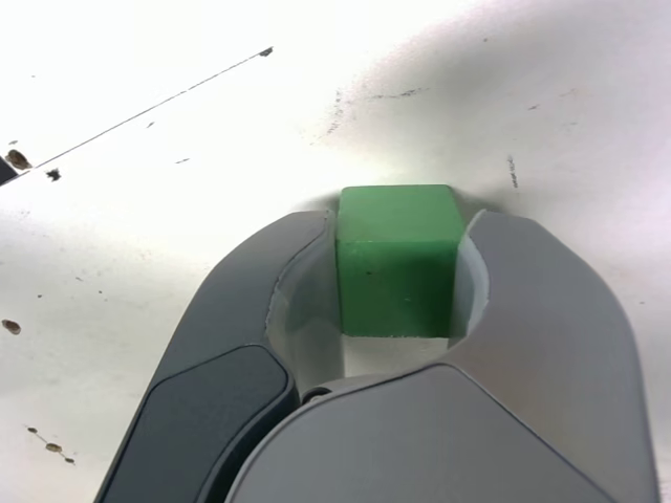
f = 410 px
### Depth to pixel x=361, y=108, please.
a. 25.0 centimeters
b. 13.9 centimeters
b

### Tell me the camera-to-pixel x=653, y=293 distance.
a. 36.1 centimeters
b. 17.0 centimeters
b

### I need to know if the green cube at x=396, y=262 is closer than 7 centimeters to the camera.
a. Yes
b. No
b

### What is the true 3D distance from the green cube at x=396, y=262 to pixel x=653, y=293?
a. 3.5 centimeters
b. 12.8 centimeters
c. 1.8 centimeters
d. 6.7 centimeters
b

